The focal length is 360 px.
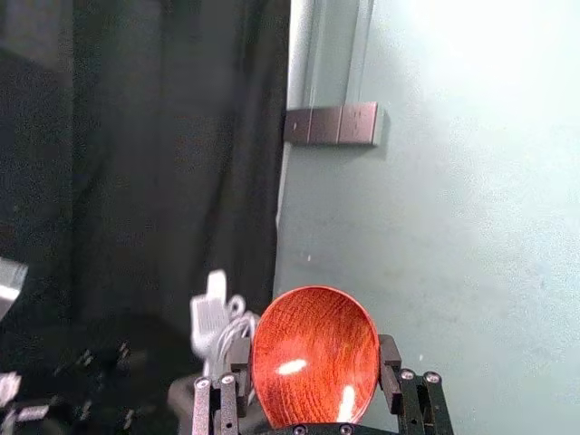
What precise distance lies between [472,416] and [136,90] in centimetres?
93.2

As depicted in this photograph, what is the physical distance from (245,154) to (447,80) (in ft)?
1.578

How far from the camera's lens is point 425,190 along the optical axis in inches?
28.46

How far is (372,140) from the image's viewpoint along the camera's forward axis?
759 millimetres

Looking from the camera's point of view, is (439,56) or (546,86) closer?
(546,86)

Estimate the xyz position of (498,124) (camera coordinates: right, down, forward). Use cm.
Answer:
(37.7, -16.9, 63.6)

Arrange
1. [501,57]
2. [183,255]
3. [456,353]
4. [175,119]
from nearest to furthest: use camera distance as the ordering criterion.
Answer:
[501,57]
[456,353]
[175,119]
[183,255]

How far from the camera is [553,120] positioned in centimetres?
58.6

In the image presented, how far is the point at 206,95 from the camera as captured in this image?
82.7 cm

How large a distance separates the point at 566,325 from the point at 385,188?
0.396 meters

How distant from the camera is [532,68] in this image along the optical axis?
604 millimetres

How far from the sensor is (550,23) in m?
0.589

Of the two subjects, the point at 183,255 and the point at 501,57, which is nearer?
the point at 501,57

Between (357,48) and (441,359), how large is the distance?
2.293ft

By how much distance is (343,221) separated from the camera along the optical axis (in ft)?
2.782

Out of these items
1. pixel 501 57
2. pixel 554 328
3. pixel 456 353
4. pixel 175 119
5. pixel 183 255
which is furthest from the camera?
pixel 183 255

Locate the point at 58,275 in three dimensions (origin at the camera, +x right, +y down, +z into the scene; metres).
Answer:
(-0.474, 0.119, 0.727)

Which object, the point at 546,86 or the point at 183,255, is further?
the point at 183,255

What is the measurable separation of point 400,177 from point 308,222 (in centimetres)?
26.3

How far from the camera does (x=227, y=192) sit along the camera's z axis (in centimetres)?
89.8

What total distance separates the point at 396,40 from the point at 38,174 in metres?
0.774

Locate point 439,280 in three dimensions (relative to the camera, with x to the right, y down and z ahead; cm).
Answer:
(29.7, 12.3, 70.4)

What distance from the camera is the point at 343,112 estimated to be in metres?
0.795
